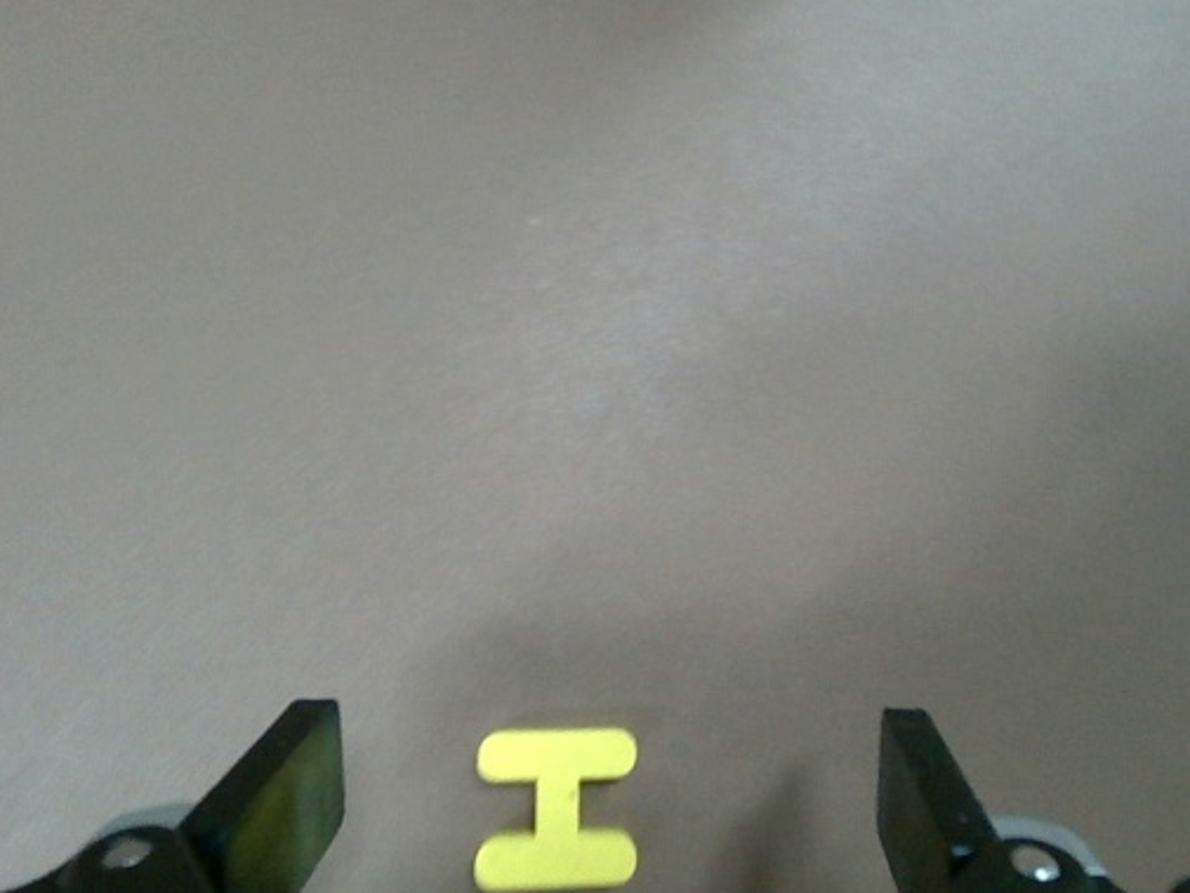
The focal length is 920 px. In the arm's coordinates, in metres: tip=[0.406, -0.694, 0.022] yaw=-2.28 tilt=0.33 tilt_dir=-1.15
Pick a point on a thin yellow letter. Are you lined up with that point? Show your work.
Thin yellow letter: at (559, 809)
Where the gripper would land: (603, 736)
Gap right in the picture: about -0.009 m
Gap up in the picture: about -0.014 m
Picture right, in the arm's axes = (cos(yaw), sin(yaw)) = (cos(-2.28), sin(-2.28)) = (-0.651, -0.759)
Picture up, in the arm's axes = (-sin(yaw), cos(yaw)) = (0.759, -0.651)
Move = gap right * picture right + gap up * picture up = -0.009 * (-0.651, -0.759) + (-0.014) * (0.759, -0.651) = (-0.005, 0.016) m
New position = tip + move = (0.406, -0.694) + (-0.005, 0.016) = (0.401, -0.678) m
Distance to move = sqrt((-0.005)^2 + 0.016^2) = 0.017 m
Lined up (within 0.02 m)? 0.017 < 0.02, so yes
